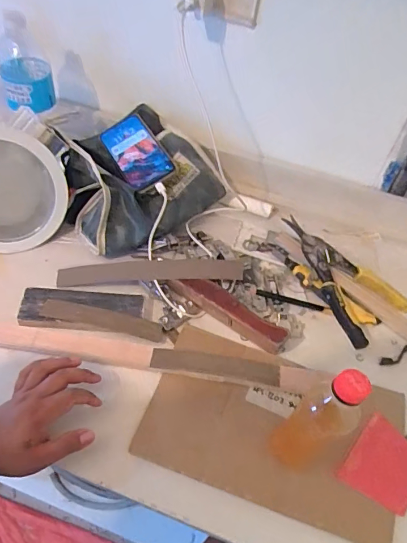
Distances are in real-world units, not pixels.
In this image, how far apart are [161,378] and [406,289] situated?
0.427 metres

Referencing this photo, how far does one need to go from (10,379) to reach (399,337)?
1.821 ft

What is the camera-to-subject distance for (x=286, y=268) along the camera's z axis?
0.688 m

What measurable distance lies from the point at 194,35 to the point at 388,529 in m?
0.694

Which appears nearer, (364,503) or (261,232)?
(364,503)

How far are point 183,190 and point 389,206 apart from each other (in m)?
0.357

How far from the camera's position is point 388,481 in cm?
48.7

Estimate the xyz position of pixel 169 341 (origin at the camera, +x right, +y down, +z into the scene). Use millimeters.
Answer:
(-50, 106, 589)

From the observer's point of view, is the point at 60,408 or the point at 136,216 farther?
the point at 136,216

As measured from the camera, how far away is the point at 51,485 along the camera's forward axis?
110.9 cm

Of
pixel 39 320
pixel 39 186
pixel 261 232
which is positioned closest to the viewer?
pixel 39 320

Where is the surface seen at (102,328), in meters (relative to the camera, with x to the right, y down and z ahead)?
(-0.142, 0.085, 0.574)

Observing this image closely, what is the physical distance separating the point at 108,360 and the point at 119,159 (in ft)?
1.145

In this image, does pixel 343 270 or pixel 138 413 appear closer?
pixel 138 413

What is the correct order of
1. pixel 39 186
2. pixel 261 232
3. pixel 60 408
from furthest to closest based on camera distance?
pixel 261 232
pixel 39 186
pixel 60 408

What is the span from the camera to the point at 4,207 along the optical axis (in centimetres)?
64.1

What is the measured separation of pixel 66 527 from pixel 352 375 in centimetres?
112.5

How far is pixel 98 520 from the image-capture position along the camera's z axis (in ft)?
3.529

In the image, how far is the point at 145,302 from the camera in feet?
2.022

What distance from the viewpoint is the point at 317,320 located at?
25.44 inches

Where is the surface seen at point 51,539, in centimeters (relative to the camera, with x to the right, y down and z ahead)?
(-43.6, 77.2, 109.2)

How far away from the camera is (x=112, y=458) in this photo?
1.527 ft

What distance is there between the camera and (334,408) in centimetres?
40.5
